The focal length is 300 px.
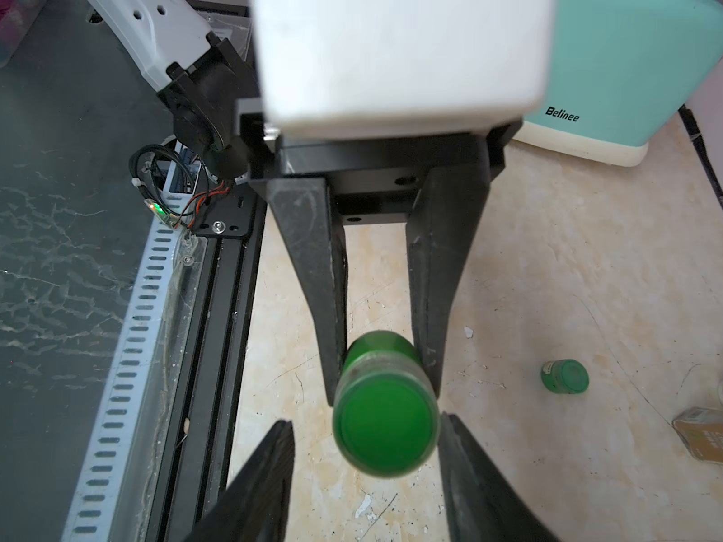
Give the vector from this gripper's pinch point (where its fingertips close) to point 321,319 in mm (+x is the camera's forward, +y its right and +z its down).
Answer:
(9, -15, -32)

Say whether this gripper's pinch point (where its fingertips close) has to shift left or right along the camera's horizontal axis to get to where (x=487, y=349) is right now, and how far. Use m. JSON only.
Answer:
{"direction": "right", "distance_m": 0.150}

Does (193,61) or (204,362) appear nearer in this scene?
(193,61)

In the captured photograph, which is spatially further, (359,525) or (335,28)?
(359,525)

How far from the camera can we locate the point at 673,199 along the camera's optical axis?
47.3 centimetres

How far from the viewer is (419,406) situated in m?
0.092

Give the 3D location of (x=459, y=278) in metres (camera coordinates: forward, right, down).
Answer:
(0.102, 0.033, 0.002)

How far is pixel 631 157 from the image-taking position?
427 millimetres

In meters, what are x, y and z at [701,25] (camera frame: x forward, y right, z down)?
(0.307, 0.356, -0.239)

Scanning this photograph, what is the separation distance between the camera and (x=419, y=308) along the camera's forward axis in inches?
4.18

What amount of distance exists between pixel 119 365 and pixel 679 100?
704 mm

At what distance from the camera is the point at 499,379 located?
0.357m

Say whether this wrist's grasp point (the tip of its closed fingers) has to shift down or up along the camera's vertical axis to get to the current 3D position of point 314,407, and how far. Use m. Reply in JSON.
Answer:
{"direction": "down", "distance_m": 0.087}

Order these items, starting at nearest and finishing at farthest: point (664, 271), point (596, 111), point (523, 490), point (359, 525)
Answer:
1. point (359, 525)
2. point (523, 490)
3. point (596, 111)
4. point (664, 271)

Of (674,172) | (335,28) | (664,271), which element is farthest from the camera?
(674,172)

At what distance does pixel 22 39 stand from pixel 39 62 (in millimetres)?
56

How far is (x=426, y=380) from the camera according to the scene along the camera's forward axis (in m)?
0.096

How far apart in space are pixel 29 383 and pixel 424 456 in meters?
0.415

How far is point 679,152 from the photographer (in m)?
0.509

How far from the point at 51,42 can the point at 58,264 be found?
35.3 cm

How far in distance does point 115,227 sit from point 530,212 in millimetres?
549

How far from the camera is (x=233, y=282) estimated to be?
36.5cm

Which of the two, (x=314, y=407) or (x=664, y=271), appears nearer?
(x=314, y=407)

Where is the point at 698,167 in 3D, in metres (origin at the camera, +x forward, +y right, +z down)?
(0.502, 0.567, -0.163)

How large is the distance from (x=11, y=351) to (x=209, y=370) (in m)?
0.197

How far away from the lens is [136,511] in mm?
286

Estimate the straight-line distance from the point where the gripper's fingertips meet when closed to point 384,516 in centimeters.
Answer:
27.2
